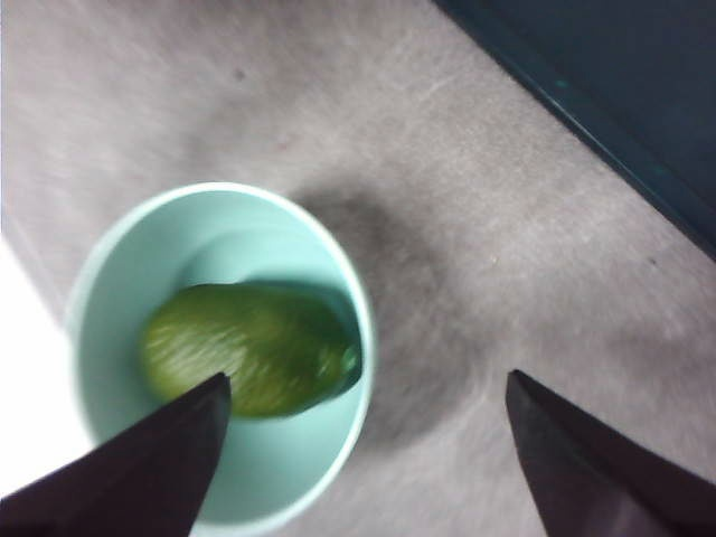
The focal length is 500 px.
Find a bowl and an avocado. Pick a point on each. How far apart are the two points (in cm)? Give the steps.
Bowl: at (223, 229), depth ≈ 21.2 cm
Avocado: at (241, 349), depth ≈ 17.8 cm
Gap across the image ≈ 4.8 cm
Depth gap = 21.2 - 17.8 = 3.4 cm
Total distance = √(gap across the image² + depth gap²) = √(4.8² + 3.4²) = 5.9 cm
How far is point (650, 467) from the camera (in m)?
0.08
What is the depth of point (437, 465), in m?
0.21
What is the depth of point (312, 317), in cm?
19.4
